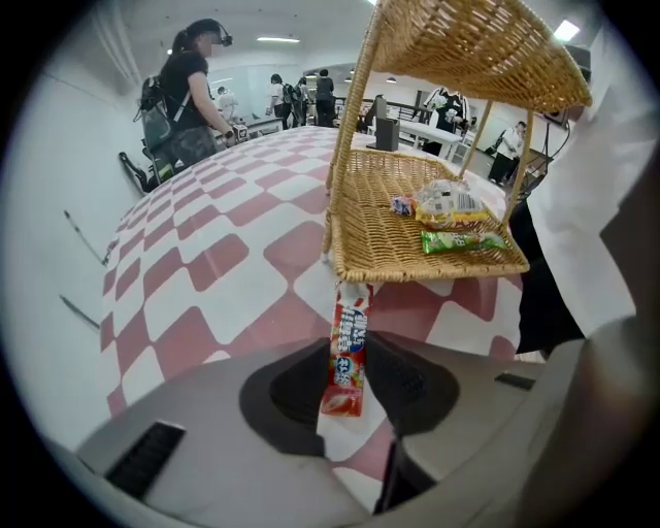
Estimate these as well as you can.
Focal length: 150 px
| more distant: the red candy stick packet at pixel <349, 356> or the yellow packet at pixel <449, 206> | The yellow packet. |
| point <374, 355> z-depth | 0.09 m. |
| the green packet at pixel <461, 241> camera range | 0.14 m. |
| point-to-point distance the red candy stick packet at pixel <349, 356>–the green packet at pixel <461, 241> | 0.15 m. |
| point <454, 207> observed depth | 0.14 m. |
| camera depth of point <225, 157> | 0.43 m. |
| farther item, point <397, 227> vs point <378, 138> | Point <378, 138>. |
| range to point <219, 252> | 0.17 m. |
